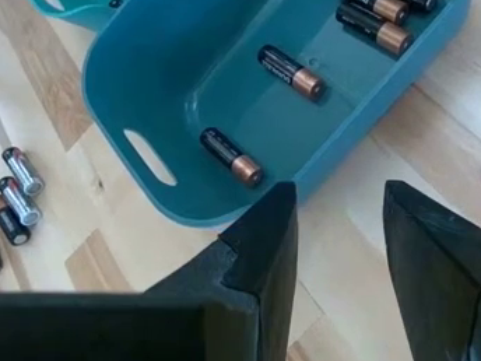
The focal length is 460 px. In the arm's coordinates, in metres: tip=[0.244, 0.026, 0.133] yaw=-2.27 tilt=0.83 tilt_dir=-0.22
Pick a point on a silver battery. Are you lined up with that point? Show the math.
Silver battery: pixel (25, 172)
Going straight down, the gripper lands at: (439, 252)
Error right in the picture ≈ -0.304 m
Error up in the picture ≈ 0.069 m
Picture right, in the arm's axes = (cos(yaw), sin(yaw)) = (cos(-2.27), sin(-2.27)) = (-0.644, -0.765)
Picture up, in the arm's axes = (-sin(yaw), cos(yaw)) = (0.765, -0.644)
Move = error right × picture right + error up × picture up = -0.304 × (-0.644, -0.765) + 0.069 × (0.765, -0.644) = (0.249, 0.188) m
Target = tip + move = (0.244, 0.026) + (0.249, 0.188) = (0.493, 0.214) m
Length of the move = √(0.249² + 0.188²) = 0.312 m
Lined up (within 0.02 m)? 0.312 ≥ 0.02, so no
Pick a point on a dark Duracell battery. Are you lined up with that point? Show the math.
Dark Duracell battery: pixel (280, 65)
Going straight down, the gripper lands at: (439, 252)
Error right in the picture ≈ -0.080 m
Error up in the picture ≈ 0.112 m
Picture right, in the arm's axes = (cos(yaw), sin(yaw)) = (cos(-2.27), sin(-2.27)) = (-0.644, -0.765)
Picture up, in the arm's axes = (-sin(yaw), cos(yaw)) = (0.765, -0.644)
Move = error right × picture right + error up × picture up = -0.080 × (-0.644, -0.765) + 0.112 × (0.765, -0.644) = (0.137, -0.011) m
Target = tip + move = (0.244, 0.026) + (0.137, -0.011) = (0.381, 0.015) m
Length of the move = √(0.137² + (-0.011)²) = 0.137 m
Lined up (within 0.02 m)? 0.137 ≥ 0.02, so no
